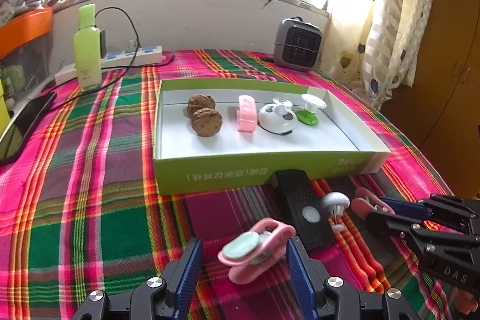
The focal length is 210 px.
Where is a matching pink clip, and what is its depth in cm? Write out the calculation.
Position in the image: (247, 112)
Edge pixels: (236, 114), (257, 114)
Span in pixels = 257 - 236 = 21 px
Actual span ≈ 2.1 cm
Distance from the camera = focal length × actual span / span in pixels = 210 × 2.1 / 21 = 21.0 cm
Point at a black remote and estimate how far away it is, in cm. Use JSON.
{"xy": [306, 210], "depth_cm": 13.5}
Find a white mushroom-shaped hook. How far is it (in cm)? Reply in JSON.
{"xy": [335, 200], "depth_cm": 14.5}
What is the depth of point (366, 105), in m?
0.401
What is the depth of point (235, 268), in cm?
11.3
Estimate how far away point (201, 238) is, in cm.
13.2
